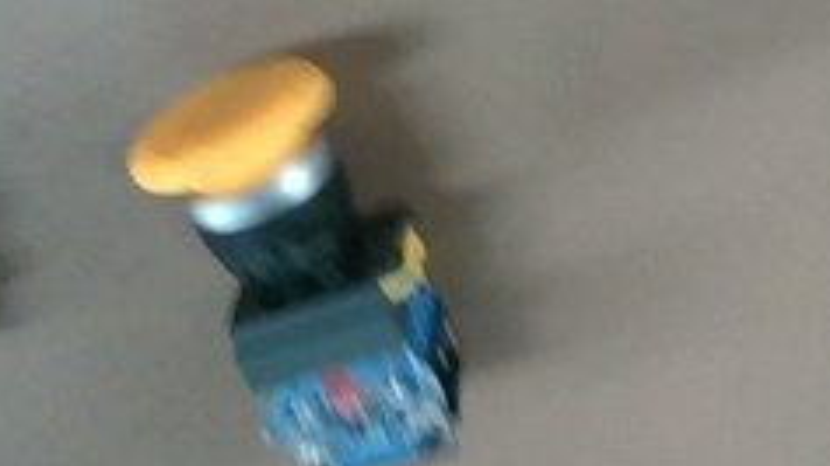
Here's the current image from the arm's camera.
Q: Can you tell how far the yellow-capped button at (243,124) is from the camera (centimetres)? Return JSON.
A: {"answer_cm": 24.3}
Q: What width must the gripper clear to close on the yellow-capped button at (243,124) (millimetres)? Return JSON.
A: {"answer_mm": 39}
